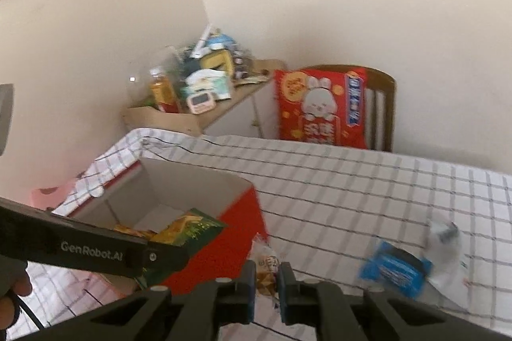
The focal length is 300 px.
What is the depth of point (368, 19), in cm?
89.1
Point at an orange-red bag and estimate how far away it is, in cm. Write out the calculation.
Position in the image: (320, 106)
Endpoints: (279, 108), (364, 108)
Apparent size = 364 - 279 = 85 px
True size ≈ 32.2 cm
Depth = focal length · true size / apparent size = 300 · 32.2 / 85 = 113.6 cm
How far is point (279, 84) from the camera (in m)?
1.08
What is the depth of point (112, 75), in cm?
81.6
